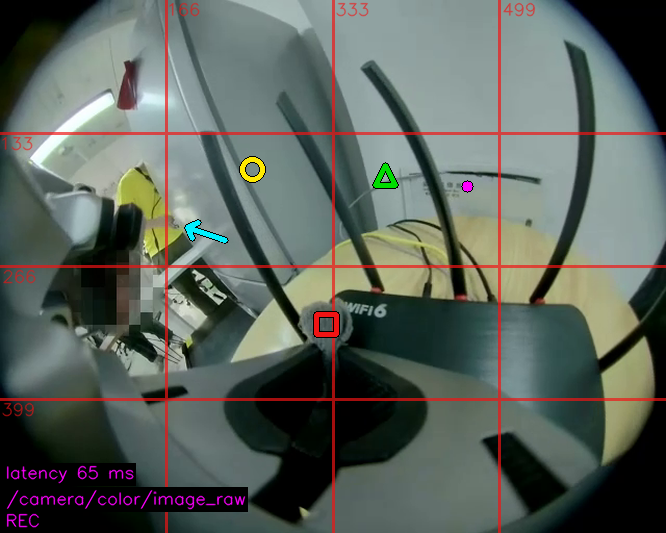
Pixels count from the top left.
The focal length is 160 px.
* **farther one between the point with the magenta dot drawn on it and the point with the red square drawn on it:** the point with the magenta dot drawn on it
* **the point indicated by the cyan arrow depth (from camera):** 418 millimetres
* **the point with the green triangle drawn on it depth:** 361 millimetres
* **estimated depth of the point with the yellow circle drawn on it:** 253 millimetres
